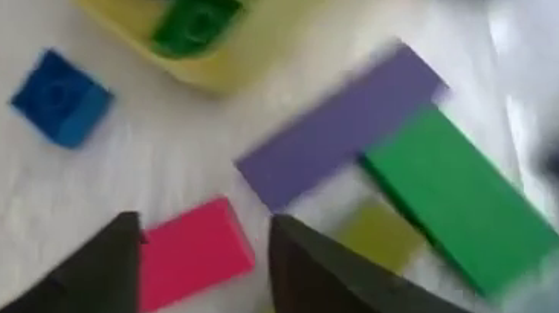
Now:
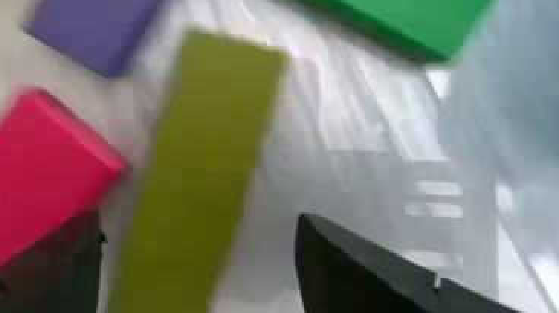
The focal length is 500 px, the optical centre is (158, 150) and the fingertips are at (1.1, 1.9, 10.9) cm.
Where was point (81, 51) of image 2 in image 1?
[263, 191]
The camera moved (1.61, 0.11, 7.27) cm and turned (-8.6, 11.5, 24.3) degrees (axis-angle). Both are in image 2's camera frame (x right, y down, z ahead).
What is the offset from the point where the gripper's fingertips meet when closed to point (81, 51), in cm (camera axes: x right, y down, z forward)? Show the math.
Same point in image 1: (263, 191)
Lens distortion: small
With the camera's turn undone = (263, 191) rotated by (8.6, -11.5, -24.3) degrees = (156, 92)
Parallax in x = 156 - 81 = 75 px
Pixels from centre = 156 - 158 = -2 px
Depth = (focal length * move right - pixels from centre * move ahead) / parallax = (500 * 1.61 - (-2) * 7.27) / 75 = (805 - (-14.54)) / 75 = 819.54 / 75 = 10.9 cm
Right of the camera = (x - centre x) * depth / focal length = (81 - 158) * 10.9 / 500 = -1.7 cm
Down from the camera = (y - centre y) * depth / focal length = (51 - 150) * 10.9 / 500 = -2.2 cm
Offset = (right, down, depth) - fingertips = (-1.7, -2.2, 10.9) - (1.1, 1.9, 10.9) = (-2.8, -4.1, 0.0) cm
Is that point where the fingertips would close? no
